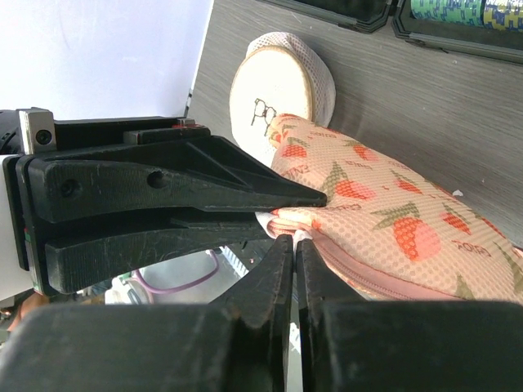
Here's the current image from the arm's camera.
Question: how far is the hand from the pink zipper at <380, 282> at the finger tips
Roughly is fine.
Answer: around 40 millimeters

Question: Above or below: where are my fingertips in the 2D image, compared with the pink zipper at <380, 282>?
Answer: above

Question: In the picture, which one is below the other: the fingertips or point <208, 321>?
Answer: point <208, 321>

